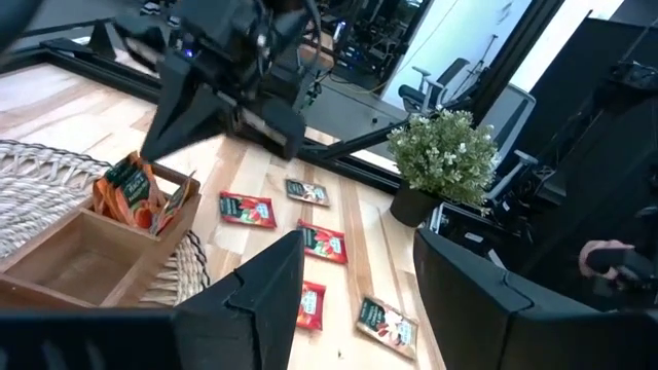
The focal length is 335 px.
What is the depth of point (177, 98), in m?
0.273
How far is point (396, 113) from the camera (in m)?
4.189
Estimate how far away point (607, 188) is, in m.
2.026
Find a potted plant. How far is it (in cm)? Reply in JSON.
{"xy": [443, 154], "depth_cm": 53.1}
